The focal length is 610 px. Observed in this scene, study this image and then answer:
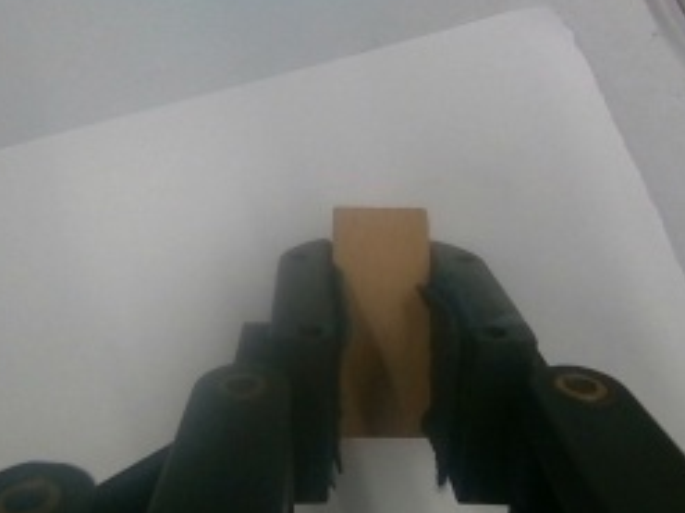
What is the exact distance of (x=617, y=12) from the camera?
13.6 cm

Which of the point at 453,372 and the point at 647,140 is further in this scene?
the point at 647,140

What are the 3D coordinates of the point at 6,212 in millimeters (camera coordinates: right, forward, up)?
(-65, 114, 9)

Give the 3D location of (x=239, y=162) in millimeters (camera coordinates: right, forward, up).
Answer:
(-20, 120, 19)

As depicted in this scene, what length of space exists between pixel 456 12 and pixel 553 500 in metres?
0.10

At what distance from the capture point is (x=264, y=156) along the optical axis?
121 mm

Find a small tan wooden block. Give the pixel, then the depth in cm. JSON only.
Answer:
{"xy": [378, 239], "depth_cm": 9.4}

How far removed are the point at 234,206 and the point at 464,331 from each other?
0.06 m

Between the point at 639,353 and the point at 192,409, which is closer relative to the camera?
the point at 192,409

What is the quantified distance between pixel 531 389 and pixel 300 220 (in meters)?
0.06

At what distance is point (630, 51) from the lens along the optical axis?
134 millimetres

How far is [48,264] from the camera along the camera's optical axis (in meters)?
0.11

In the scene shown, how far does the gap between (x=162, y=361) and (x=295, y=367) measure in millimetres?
46

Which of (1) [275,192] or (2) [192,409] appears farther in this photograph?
(1) [275,192]

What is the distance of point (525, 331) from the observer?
74 mm

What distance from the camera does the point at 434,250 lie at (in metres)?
0.10

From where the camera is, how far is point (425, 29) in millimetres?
131

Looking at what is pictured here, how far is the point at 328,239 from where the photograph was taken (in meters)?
0.11
